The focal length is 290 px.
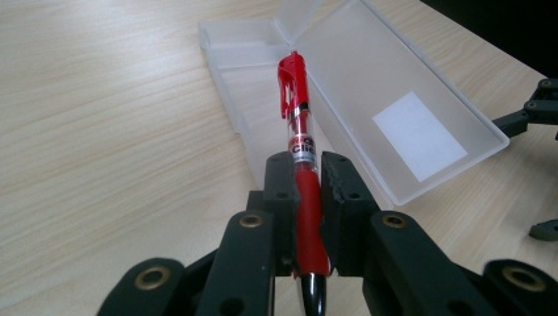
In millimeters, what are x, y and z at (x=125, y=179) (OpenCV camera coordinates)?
(-92, 13, 171)

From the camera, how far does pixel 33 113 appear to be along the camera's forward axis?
0.186 meters

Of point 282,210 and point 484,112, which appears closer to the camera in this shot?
point 282,210

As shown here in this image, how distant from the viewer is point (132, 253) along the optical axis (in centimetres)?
14.8

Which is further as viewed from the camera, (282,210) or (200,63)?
(200,63)

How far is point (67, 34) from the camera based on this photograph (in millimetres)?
238

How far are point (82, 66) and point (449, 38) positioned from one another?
0.423 metres

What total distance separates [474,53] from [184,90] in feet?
1.202

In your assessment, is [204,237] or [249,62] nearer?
[204,237]

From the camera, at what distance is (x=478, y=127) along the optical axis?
166 millimetres

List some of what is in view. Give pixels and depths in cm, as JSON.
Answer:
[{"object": "red pen", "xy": [299, 132], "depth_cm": 12.8}]

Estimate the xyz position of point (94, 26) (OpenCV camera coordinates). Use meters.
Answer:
(-0.163, -0.116, 0.250)

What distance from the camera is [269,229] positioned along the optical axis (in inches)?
2.72

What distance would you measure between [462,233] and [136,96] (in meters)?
0.253

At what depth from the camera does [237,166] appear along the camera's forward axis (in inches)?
7.57

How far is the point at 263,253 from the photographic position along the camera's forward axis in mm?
61

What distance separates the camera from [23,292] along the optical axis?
129 mm

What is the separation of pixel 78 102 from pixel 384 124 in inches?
8.44
